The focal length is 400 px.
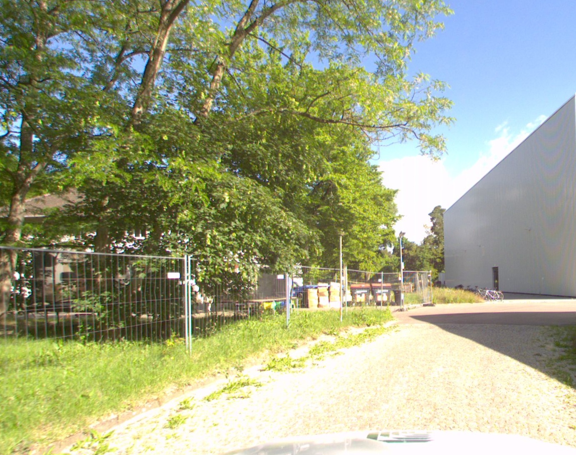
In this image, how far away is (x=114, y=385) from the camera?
5733mm

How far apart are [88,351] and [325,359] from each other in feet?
15.0

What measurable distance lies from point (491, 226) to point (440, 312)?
31.9 m

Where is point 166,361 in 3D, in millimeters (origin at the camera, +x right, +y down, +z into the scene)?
(-1838, 2131, 6948)

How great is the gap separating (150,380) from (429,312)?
47.3 ft

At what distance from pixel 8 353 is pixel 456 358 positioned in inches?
347

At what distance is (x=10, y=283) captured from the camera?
59.1 ft

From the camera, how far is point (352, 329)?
1227cm

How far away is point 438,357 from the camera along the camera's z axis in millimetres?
7060

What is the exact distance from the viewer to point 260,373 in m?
6.89

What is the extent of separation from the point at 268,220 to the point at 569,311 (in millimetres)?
15280

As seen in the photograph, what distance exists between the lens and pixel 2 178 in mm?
18729

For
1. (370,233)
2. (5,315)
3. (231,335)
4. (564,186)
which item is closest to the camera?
(231,335)

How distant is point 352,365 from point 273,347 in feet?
7.13

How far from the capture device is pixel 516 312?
15827 millimetres

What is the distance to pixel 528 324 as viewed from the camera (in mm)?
11413

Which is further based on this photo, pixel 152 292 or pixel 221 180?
pixel 152 292

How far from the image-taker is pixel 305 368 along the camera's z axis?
7122mm

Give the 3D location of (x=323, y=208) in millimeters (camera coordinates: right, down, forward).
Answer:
(2157, -1048, 23236)

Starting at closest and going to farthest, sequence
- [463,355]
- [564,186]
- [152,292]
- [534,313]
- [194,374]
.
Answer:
[194,374], [463,355], [152,292], [534,313], [564,186]

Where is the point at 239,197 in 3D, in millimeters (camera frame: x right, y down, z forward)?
(-812, -543, 8363)

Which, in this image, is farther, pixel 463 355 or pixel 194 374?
pixel 463 355

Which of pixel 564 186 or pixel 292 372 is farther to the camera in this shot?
pixel 564 186
